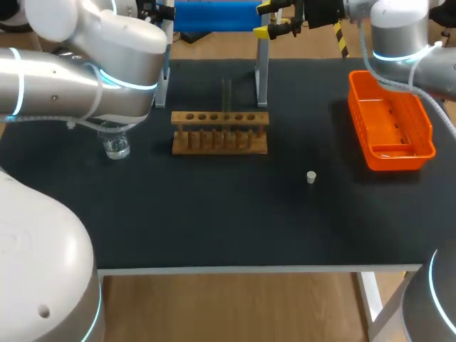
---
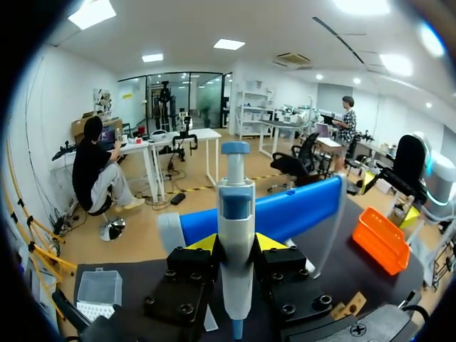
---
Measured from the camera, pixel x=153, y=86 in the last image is 4.01 metres away.
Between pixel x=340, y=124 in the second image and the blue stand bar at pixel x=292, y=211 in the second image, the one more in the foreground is the blue stand bar at pixel x=292, y=211 in the second image.
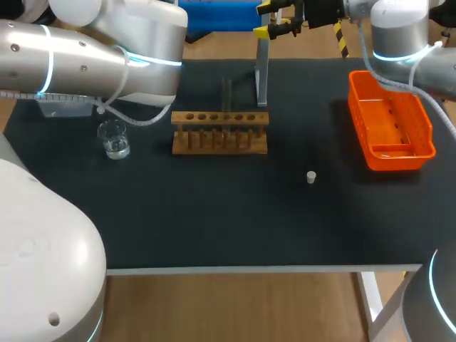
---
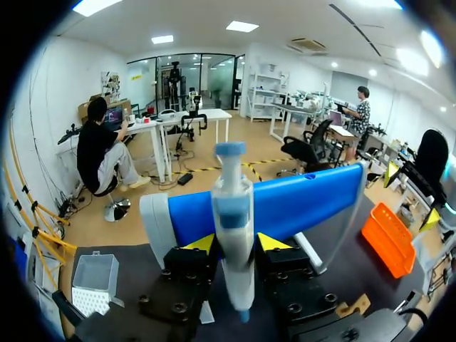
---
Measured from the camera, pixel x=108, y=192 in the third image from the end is 1.03 metres away.
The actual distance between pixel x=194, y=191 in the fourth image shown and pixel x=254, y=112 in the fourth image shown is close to 3.38 metres.
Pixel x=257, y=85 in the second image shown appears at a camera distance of 3.94 metres.
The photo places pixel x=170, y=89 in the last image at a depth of 2.21 metres.
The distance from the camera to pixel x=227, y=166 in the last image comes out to 0.08 metres.
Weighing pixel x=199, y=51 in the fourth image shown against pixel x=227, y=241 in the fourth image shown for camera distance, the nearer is pixel x=227, y=241 in the fourth image shown.
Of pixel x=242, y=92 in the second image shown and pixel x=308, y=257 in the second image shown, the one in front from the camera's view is pixel x=308, y=257 in the second image shown.
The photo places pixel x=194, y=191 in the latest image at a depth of 1.65 metres.
